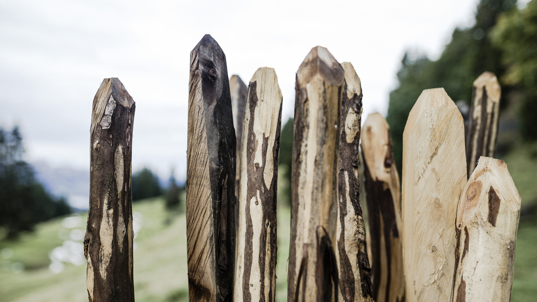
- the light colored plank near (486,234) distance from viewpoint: 421 mm
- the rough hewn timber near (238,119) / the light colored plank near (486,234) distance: 488 mm
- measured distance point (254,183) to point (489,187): 345 mm
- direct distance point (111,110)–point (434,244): 571 mm
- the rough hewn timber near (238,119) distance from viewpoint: 671 mm
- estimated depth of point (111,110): 486 mm
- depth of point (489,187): 426 mm
